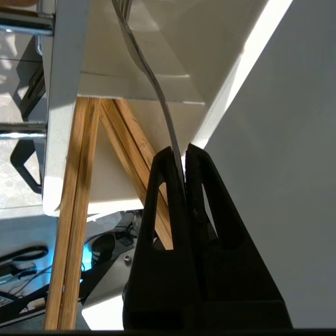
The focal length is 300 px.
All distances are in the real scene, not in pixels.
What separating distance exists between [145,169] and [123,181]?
16mm

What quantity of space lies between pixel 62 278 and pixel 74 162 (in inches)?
2.47

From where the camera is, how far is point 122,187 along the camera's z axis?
189mm

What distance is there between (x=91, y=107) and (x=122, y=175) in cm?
4.7

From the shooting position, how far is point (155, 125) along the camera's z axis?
18.9 cm

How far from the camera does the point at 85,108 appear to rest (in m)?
0.188

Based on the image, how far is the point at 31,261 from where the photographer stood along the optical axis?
1.413 meters

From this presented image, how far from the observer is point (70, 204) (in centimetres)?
16.5

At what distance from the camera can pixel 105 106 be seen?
0.681 feet

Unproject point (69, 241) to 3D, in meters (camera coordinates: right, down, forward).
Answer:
(-0.054, 0.039, 0.161)

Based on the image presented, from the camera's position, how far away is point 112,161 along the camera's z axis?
0.646ft

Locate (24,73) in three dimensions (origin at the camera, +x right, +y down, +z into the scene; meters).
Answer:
(-0.359, -0.235, 0.744)

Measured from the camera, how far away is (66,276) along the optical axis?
15.5 centimetres

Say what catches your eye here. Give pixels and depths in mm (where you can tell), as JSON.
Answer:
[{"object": "white plastic cup", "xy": [63, 116], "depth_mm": 122}, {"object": "wooden chopsticks", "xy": [77, 186], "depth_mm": 169}, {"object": "slim silver fork", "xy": [147, 70]}]
